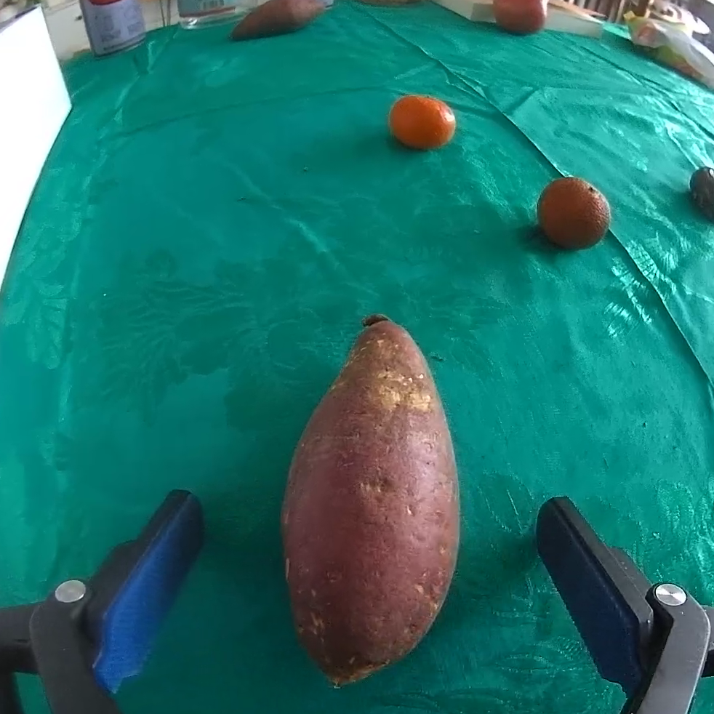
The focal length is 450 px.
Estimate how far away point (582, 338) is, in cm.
15.1
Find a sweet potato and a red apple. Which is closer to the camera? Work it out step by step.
Sweet potato: at (371, 493), depth ~ 8.3 cm
Red apple: at (520, 4), depth ~ 31.9 cm
Compare the depths: 8.3 < 31.9
Closer to the camera: sweet potato
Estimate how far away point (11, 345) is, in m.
0.143
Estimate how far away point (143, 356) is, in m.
0.142
